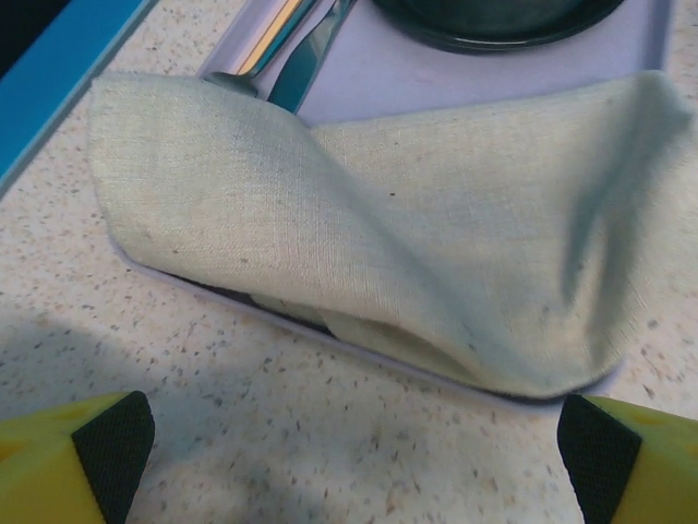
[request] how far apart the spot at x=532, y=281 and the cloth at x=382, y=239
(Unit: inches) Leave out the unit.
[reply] 2.3
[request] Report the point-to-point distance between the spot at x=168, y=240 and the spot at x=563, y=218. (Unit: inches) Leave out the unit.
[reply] 5.9
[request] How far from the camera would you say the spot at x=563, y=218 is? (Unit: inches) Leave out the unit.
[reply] 6.5
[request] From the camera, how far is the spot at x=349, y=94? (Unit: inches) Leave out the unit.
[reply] 8.8
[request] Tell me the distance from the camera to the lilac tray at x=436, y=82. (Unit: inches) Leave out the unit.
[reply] 8.7
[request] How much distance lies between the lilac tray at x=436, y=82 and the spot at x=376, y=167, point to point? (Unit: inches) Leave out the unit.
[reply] 2.8
